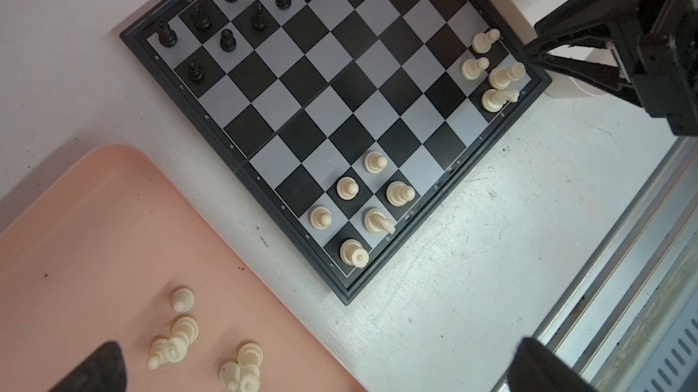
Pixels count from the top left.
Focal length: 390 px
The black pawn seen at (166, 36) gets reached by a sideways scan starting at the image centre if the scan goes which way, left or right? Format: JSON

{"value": "left"}

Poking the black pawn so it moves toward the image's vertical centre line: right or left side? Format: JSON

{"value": "left"}

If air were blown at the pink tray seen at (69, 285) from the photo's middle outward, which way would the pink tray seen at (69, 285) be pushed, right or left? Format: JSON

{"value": "left"}

